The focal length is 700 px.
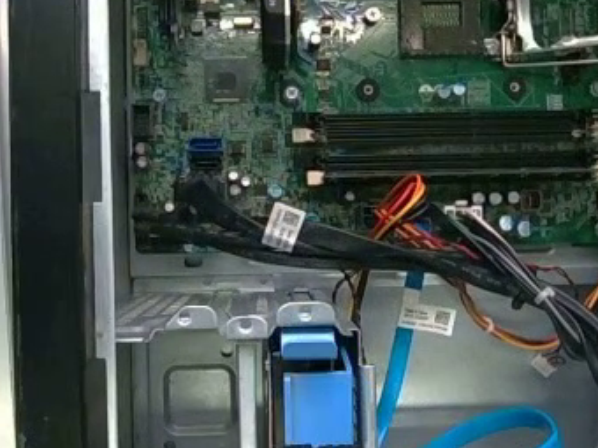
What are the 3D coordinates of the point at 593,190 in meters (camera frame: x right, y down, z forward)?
(0.151, -0.017, 0.362)

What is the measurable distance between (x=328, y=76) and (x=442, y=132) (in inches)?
2.51

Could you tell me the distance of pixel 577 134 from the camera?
35.1cm

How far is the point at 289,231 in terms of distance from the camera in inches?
10.94

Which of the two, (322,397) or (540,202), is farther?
(540,202)

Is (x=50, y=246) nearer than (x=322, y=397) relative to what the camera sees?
Yes

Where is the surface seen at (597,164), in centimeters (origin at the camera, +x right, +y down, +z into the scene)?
(14.7, -3.0, 34.8)

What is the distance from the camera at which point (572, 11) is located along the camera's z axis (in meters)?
0.360

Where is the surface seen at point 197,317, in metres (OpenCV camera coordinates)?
(-0.030, 0.028, 0.209)

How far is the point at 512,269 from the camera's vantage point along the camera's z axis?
0.297 meters

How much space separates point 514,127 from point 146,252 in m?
0.194

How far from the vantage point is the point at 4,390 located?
0.362 meters

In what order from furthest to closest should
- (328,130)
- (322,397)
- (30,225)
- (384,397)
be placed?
(328,130), (384,397), (322,397), (30,225)

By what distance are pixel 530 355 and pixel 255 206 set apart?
0.544 ft

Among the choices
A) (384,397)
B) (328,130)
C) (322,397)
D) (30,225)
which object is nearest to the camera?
(30,225)

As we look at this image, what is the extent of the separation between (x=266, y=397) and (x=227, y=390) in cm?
15.5

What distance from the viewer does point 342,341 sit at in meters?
0.225

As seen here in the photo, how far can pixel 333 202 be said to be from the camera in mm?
351

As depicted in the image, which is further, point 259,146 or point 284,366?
point 259,146

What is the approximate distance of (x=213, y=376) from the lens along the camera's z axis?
365 mm

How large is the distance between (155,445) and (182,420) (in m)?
0.018

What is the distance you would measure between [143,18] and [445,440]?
0.798 feet

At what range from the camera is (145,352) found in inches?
14.25
